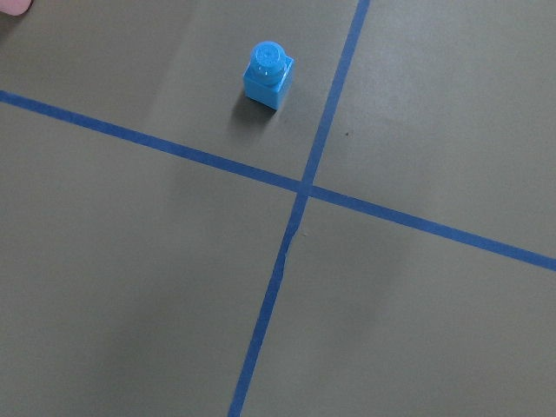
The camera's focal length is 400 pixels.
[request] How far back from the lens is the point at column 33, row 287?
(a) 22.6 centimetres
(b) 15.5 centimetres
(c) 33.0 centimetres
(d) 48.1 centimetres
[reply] c
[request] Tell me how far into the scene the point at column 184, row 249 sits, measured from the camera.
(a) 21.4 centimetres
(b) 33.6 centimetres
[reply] b
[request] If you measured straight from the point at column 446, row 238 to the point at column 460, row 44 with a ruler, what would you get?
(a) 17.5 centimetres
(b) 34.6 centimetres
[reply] a
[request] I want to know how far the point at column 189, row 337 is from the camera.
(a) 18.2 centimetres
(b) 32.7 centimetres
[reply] b
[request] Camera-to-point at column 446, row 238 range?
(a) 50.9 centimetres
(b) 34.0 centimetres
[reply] b
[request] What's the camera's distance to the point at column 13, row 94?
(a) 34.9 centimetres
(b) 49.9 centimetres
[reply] a
